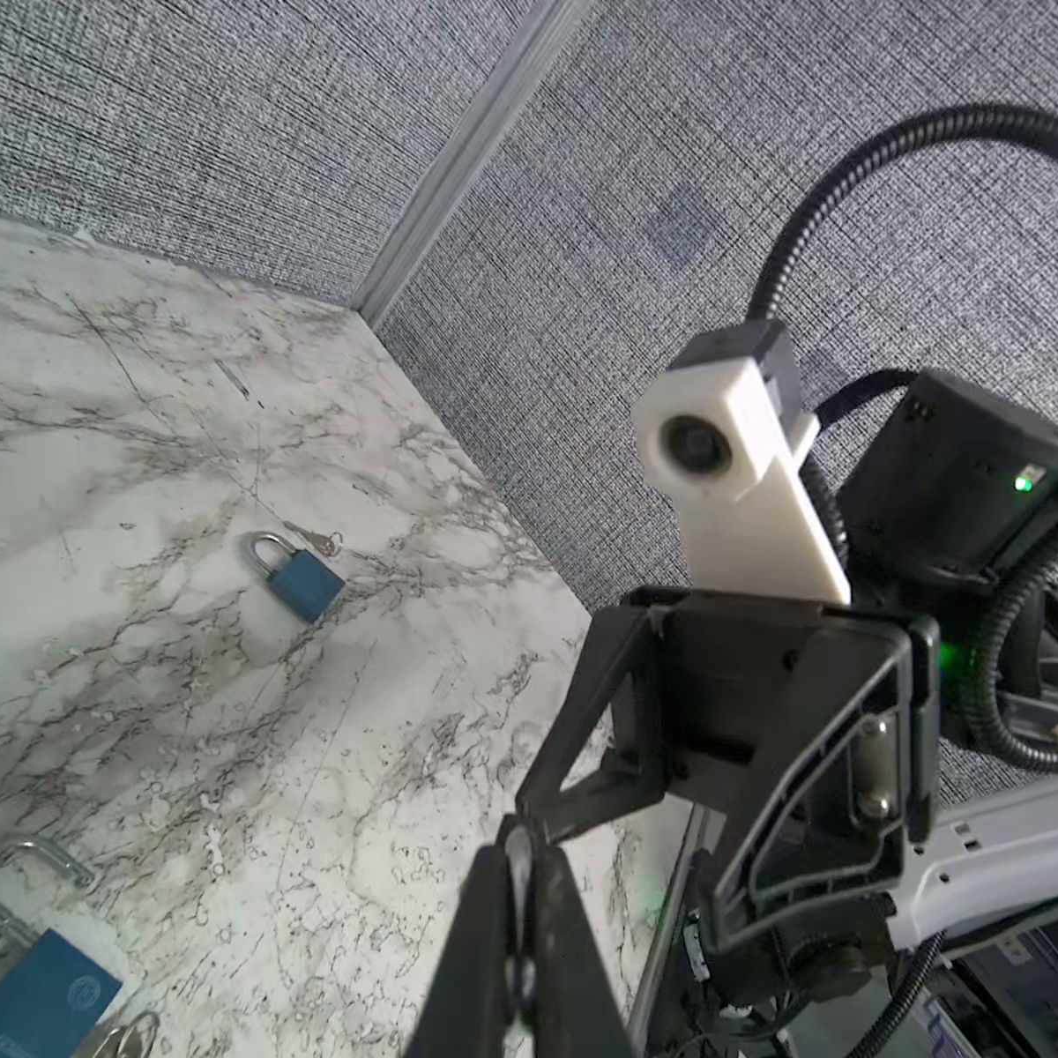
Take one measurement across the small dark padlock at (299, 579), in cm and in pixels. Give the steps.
True size ~ 7.5 cm
Edge pixels: (251, 536), (328, 605)
Size in the image = sqrt((328 - 251)**2 + (605 - 536)**2) = 103 px
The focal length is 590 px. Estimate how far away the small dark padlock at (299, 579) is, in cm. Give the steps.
Distance = focal length * true size / size in the image = 590 * 7.5 / 103 = 43.0 cm
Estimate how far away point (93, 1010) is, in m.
0.212
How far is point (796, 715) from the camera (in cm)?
14.7
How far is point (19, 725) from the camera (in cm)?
26.1
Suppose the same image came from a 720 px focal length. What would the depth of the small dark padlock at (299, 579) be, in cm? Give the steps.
Distance = focal length * true size / size in the image = 720 * 7.5 / 103 = 52.4 cm
